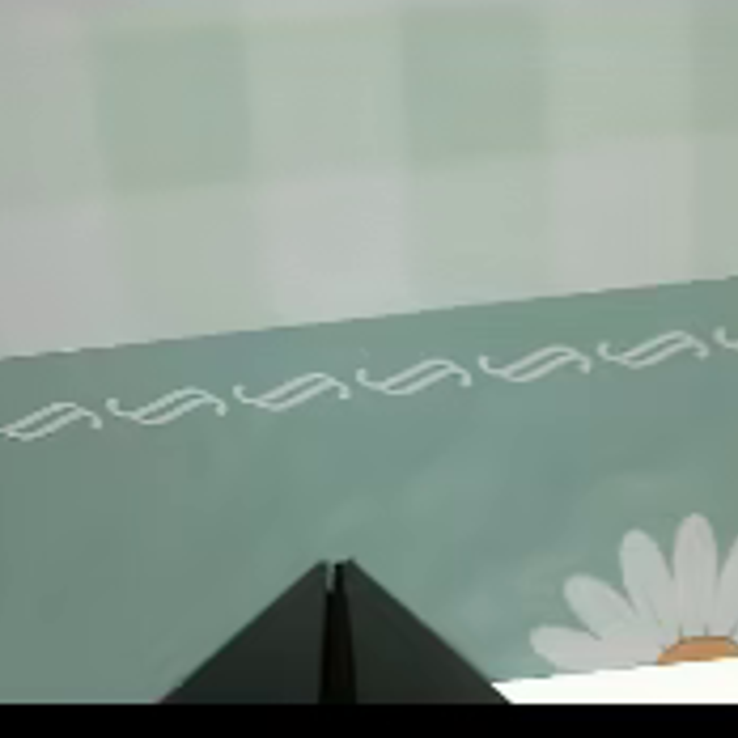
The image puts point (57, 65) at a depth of 268 mm.
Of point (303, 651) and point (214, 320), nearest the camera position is point (303, 651).
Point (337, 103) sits 281 mm from the camera.
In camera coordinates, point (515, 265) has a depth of 297 mm.
